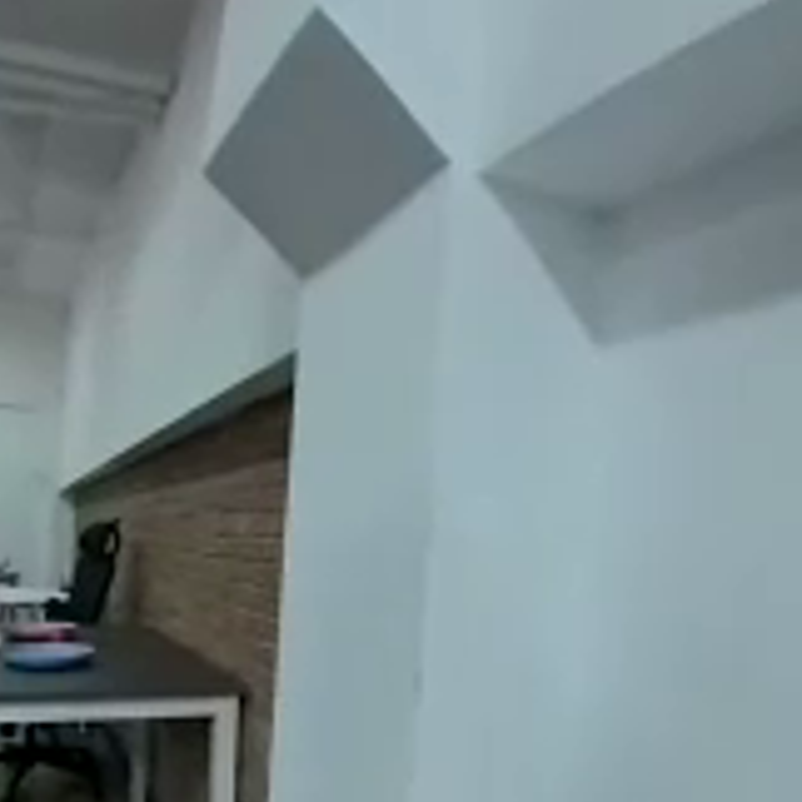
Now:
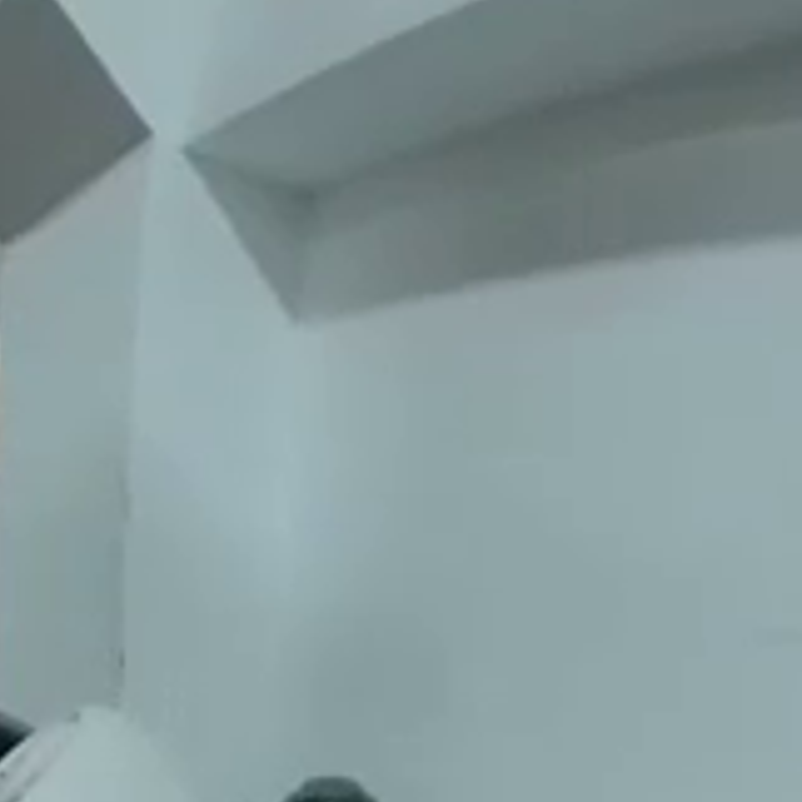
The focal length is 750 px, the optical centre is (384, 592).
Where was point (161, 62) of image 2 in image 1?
[455, 91]
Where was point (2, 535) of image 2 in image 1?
[302, 557]
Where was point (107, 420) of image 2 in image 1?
[411, 446]
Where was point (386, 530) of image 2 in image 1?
[696, 560]
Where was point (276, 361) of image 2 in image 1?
[578, 385]
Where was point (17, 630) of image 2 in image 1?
[311, 650]
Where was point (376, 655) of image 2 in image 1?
[680, 691]
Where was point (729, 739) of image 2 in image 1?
out of view
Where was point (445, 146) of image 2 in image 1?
[748, 156]
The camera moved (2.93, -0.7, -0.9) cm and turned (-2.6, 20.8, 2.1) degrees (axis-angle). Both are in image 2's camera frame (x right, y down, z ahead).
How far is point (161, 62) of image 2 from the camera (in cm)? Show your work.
Match in image 1: (455, 91)
Lens distortion: too large to triangulate
Depth by eye ≈ 62.7 cm
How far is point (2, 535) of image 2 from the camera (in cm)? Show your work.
Match in image 1: (302, 557)
Lens distortion: too large to triangulate
Depth by eye ≈ 88.7 cm
